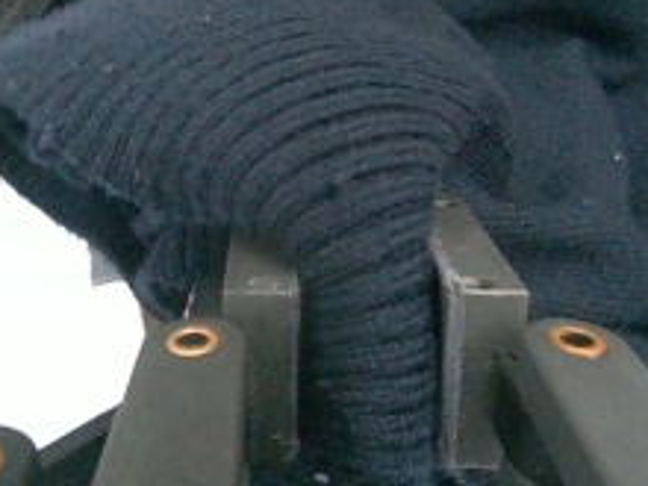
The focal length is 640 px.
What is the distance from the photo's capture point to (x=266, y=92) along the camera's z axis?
0.292 feet

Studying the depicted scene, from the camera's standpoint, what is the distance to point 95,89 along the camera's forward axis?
0.091 meters

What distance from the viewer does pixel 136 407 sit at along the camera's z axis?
2.44 inches

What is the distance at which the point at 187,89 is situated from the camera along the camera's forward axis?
90 millimetres

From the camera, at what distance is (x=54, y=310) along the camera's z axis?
0.226 metres

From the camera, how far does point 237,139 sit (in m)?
0.087

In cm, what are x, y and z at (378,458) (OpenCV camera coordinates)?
(0.7, 2.7, 8.4)

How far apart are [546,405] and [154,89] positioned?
0.065m

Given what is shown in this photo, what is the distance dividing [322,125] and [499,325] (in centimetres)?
3.5

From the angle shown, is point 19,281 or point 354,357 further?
point 19,281

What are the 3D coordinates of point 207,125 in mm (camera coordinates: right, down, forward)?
(-16, -17, 88)

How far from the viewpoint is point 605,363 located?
71 mm

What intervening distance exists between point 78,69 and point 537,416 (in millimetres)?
77

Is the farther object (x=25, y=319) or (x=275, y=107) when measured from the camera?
(x=25, y=319)

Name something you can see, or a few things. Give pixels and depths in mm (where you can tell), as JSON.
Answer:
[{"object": "cable", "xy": [10, 13]}, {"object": "sweater", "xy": [284, 83], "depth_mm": 90}]

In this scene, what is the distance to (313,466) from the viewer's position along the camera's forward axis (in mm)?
86

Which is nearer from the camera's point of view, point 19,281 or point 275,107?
point 275,107
